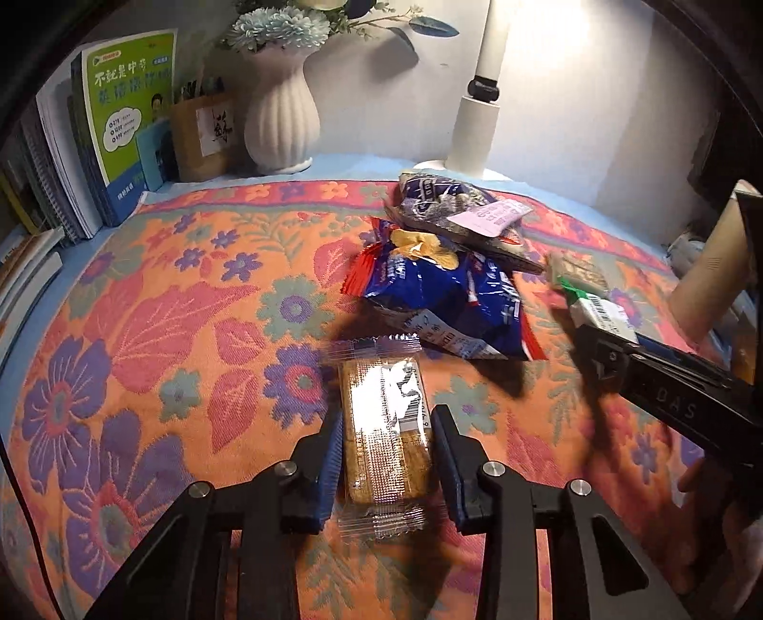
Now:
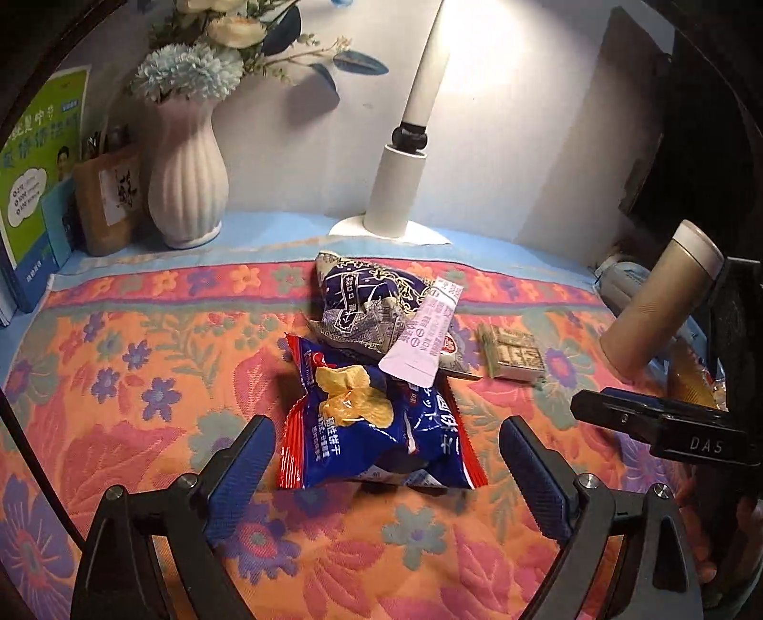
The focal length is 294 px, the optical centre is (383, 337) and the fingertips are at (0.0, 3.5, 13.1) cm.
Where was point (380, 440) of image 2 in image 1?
[443, 280]
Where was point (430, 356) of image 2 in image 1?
[494, 224]
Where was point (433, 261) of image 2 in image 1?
[507, 192]
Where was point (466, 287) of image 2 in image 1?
[537, 218]
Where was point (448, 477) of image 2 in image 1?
[508, 347]
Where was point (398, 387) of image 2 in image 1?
[465, 253]
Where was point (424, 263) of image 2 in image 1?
[499, 193]
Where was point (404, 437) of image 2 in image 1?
[466, 286]
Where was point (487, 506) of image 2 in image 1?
[544, 400]
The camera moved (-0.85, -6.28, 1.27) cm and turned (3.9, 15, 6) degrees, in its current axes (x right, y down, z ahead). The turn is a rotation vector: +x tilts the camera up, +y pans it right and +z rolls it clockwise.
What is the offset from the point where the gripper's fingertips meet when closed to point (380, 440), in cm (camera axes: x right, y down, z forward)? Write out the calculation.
Match in image 1: (443, 280)
Lens distortion: small
Corrected for the turn = (443, 280) rotated by (-3.9, -15, -6) degrees = (360, 300)
Disparity in y = 300 - 440 = -140 px
Pixels from centre = 300 - 337 = -37 px
Depth = (focal length * move down - pixels from centre * move ahead) / disparity = (294 * (-6.28) - (-37) * 1.27) / (-140) = (-1846.32 - (-46.99)) / (-140) = -1799.33 / (-140) = 12.9 cm
Right of the camera ≈ -0.1 cm
Down from the camera ≈ 4.7 cm
Offset = (right, down, depth) - fingertips = (-0.1, 4.7, 12.9) - (0.0, 3.5, 13.1) = (-0.1, 1.2, -0.2) cm
Between the fingers? maybe
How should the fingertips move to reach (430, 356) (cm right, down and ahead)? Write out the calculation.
Match in image 1: (494, 224)
Lens distortion: too large to triangulate
Estimated depth ≈ 14.1 cm
Right of the camera = (x - centre x) * depth / focal length = (430 - 383) * 14.1 / 294 = 2.3 cm
Down from the camera = (y - centre y) * depth / focal length = (356 - 337) * 14.1 / 294 = 0.9 cm
Offset = (right, down, depth) - fingertips = (2.3, 0.9, 14.1) - (0.0, 3.5, 13.1) = (2.3, -2.6, 1.0) cm
Between the fingers? no
